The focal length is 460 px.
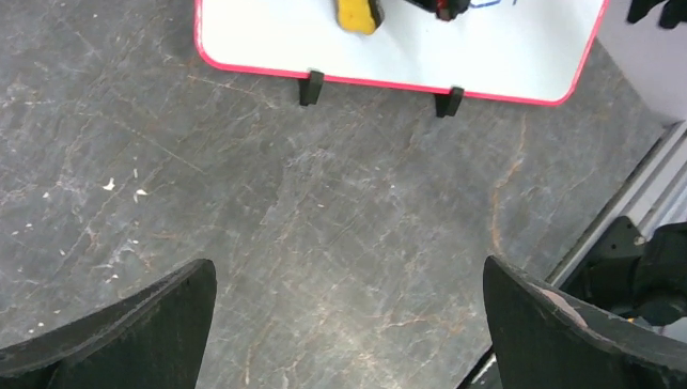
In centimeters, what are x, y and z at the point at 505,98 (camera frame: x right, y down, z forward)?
(18.3, -10.7, 51.8)

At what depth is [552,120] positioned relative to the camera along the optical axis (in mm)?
568

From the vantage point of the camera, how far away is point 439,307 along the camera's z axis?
1.516 feet

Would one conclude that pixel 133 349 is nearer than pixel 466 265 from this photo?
Yes

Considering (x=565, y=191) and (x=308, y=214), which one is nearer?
(x=308, y=214)

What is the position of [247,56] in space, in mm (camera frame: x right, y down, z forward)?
(-85, -123, 416)

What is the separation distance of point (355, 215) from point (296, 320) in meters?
0.115

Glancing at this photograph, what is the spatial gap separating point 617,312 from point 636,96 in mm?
324

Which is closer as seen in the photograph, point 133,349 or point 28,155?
point 133,349

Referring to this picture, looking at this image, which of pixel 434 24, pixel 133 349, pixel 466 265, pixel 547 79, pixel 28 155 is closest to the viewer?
pixel 133 349

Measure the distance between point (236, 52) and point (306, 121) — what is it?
9.1 centimetres

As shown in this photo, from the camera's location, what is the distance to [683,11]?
0.733 ft

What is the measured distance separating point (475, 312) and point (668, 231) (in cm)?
20.1

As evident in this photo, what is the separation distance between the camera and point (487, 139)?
528mm

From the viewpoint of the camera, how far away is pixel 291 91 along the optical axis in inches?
18.15

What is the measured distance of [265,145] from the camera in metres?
0.440

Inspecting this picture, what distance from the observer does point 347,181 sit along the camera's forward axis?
0.460 m

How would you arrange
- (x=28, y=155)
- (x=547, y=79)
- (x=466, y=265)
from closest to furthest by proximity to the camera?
(x=28, y=155)
(x=466, y=265)
(x=547, y=79)

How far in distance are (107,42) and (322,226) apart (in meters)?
0.252

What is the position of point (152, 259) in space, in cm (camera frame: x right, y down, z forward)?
(-16.0, 5.4, 38.7)

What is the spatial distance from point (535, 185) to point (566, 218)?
0.056 metres

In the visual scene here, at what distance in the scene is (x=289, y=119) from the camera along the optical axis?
1.491 ft

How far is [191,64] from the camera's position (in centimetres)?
43.4
